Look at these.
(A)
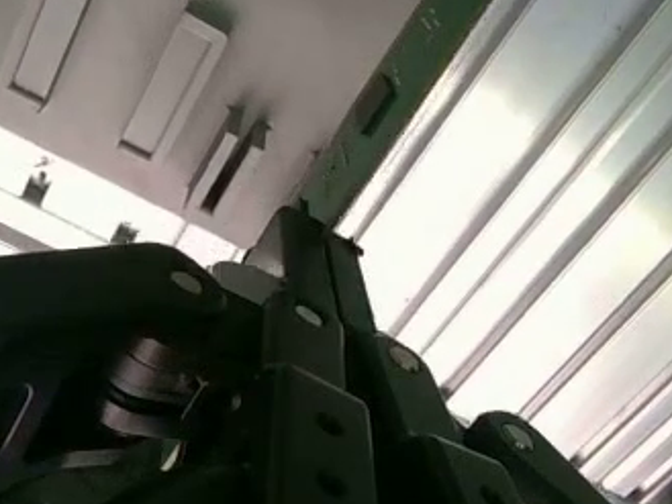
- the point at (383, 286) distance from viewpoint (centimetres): 34.7
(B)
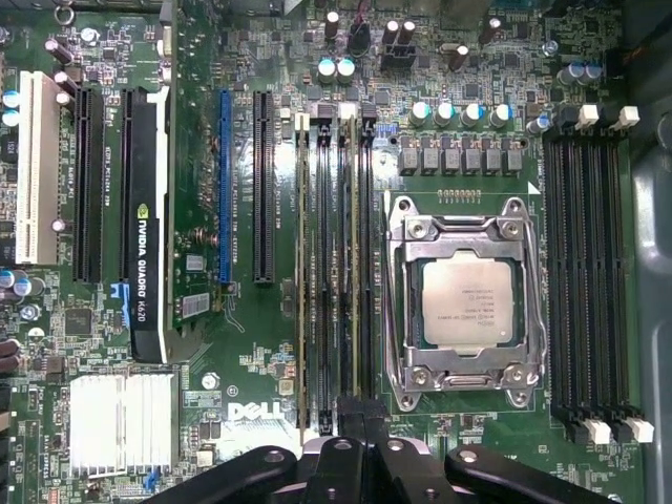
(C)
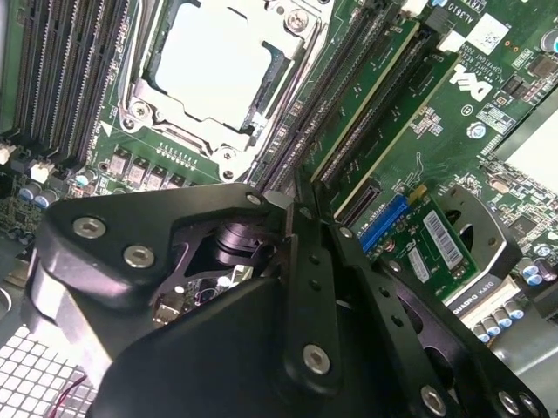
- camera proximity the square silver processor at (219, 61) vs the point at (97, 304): point at (97, 304)
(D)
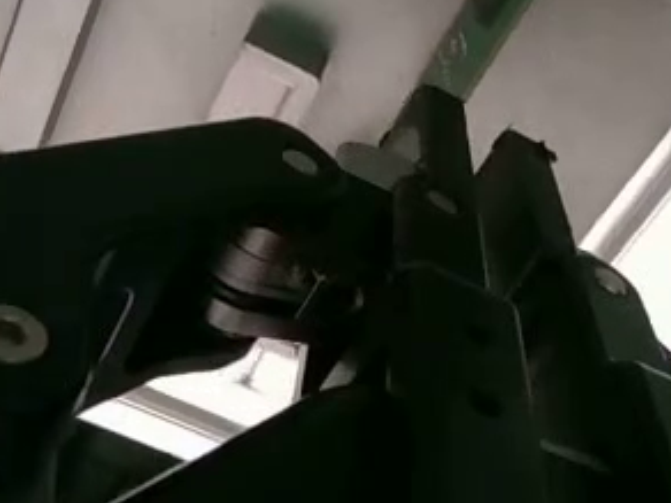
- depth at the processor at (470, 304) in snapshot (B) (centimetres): 19.6
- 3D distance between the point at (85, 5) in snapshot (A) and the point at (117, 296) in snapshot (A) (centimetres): 19.7
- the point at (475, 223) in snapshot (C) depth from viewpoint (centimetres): 13.4
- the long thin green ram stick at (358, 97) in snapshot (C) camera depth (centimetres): 14.8
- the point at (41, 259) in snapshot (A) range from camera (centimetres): 10.2
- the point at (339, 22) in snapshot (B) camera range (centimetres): 20.6
